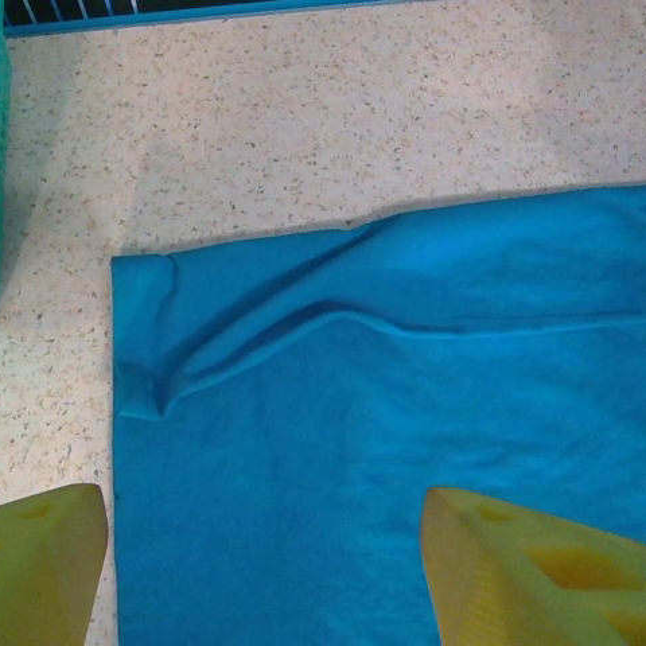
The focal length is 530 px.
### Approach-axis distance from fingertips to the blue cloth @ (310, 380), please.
18.0 cm

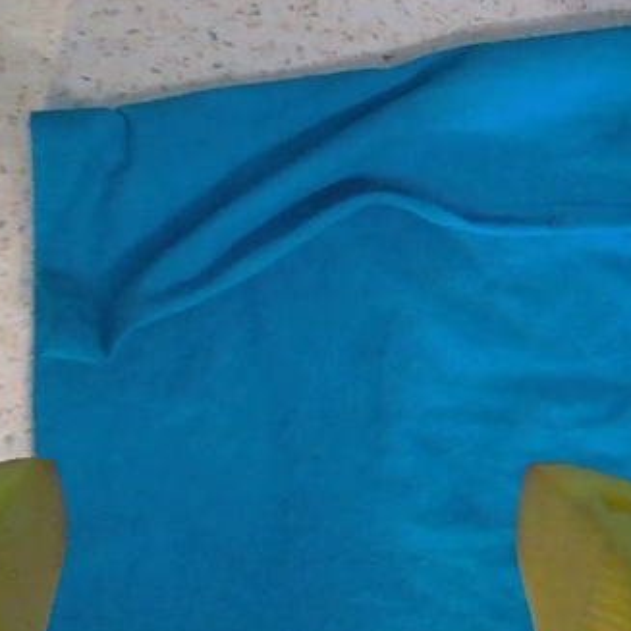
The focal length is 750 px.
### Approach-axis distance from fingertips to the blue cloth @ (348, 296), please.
17.0 cm

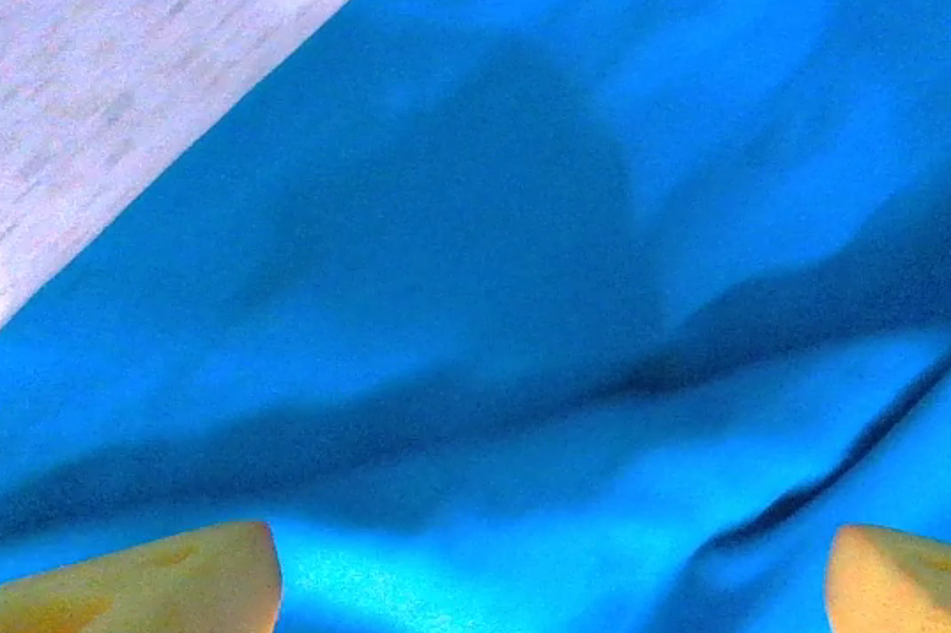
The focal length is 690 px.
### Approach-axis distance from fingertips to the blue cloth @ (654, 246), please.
8.3 cm

